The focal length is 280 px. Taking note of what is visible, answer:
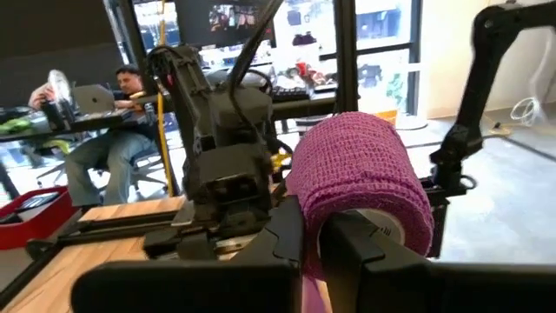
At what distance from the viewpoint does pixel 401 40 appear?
2.920 m

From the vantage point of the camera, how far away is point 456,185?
658mm

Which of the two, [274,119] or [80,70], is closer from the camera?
[274,119]

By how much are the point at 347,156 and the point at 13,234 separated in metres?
2.634

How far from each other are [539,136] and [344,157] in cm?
330.2

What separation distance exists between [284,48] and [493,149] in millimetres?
2138

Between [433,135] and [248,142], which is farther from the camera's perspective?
[433,135]

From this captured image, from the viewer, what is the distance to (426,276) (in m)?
0.035

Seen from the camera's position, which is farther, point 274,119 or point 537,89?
point 537,89

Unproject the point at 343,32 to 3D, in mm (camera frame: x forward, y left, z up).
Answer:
(531, -120, 241)

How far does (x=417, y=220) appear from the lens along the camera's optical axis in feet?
0.299

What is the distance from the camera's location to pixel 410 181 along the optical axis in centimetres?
9.1

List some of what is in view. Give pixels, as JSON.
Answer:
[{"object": "pale core", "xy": [374, 223]}]

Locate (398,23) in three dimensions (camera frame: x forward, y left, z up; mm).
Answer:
(2854, -1206, 1395)

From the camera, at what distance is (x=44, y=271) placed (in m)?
0.617

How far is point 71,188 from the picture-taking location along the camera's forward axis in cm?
208.9

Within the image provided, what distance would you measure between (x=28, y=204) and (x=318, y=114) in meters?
2.468

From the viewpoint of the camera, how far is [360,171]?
0.297ft
